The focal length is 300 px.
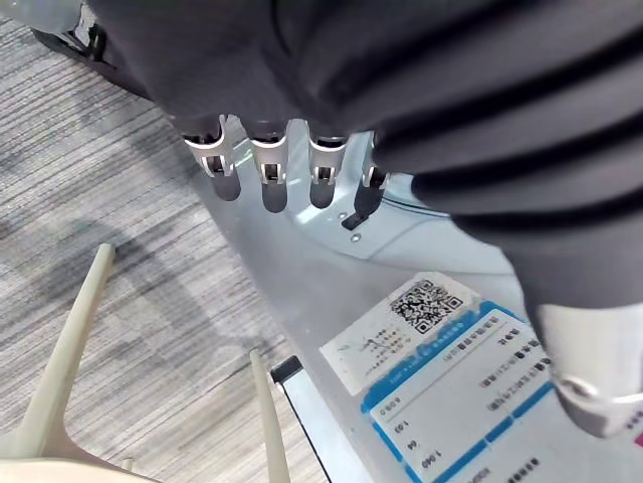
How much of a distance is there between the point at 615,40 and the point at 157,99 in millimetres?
88

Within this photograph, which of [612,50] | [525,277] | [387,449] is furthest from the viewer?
[387,449]

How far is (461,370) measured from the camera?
0.321 ft

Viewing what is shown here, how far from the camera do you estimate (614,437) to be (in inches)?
2.85

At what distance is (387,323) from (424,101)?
0.304ft

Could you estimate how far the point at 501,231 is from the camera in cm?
5.5

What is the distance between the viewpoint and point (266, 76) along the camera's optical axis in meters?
0.063

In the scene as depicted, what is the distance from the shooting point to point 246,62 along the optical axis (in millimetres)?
60

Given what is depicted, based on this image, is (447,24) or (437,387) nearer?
(447,24)

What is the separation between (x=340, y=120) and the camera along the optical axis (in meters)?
0.063

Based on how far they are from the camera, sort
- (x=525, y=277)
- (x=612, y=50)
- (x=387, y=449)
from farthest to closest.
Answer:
(x=387, y=449) > (x=525, y=277) > (x=612, y=50)

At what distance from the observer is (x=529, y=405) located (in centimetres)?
8.4

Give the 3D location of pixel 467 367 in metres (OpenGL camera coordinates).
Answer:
(0.044, -0.037, -0.098)

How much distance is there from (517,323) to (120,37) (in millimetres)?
126

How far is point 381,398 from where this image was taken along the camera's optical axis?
0.103 m

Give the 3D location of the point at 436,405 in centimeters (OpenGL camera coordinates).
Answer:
(3.3, -4.7, -9.4)

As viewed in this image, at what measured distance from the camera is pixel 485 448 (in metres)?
0.082

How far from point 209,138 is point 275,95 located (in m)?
0.082

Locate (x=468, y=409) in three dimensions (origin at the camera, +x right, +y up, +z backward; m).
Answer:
(0.041, -0.046, -0.089)

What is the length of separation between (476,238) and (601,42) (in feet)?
0.110

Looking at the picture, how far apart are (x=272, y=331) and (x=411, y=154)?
2.230ft

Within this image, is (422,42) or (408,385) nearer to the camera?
(422,42)
